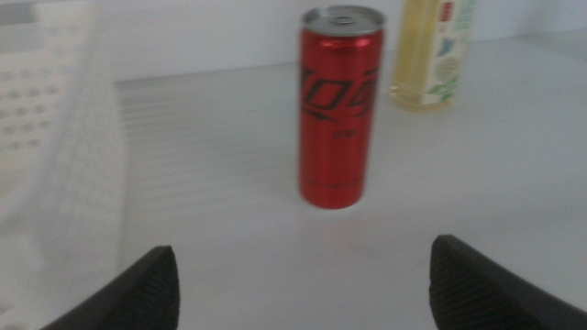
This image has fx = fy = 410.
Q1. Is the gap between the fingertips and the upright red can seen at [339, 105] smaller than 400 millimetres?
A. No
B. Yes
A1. B.

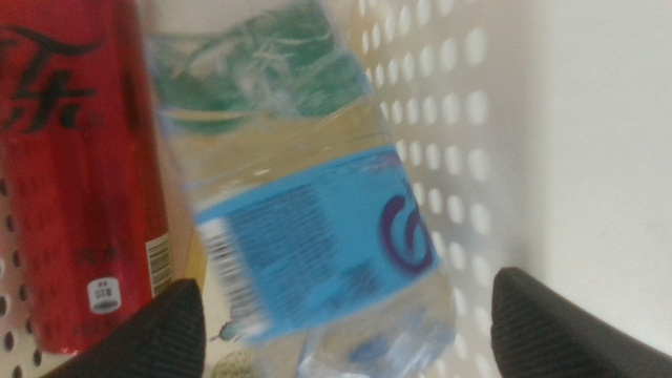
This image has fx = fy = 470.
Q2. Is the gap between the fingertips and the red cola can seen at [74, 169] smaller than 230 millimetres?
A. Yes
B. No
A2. A.

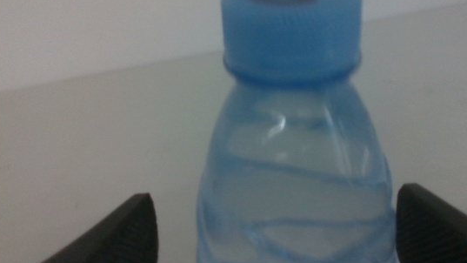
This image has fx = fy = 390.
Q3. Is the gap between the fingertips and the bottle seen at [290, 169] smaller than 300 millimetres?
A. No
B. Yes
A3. B.

